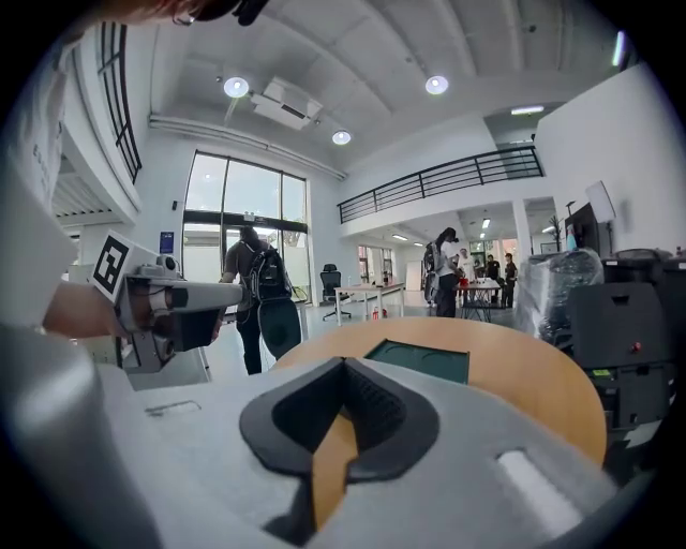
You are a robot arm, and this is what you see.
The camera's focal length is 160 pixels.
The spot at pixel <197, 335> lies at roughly 0.152 m from the camera.
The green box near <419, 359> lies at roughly 0.349 m from the camera.
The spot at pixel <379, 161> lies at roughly 4.359 m from the camera.
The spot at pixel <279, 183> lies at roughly 4.196 m from the camera.
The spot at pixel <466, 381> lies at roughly 0.234 m from the camera.
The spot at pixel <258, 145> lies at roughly 3.203 m from the camera.
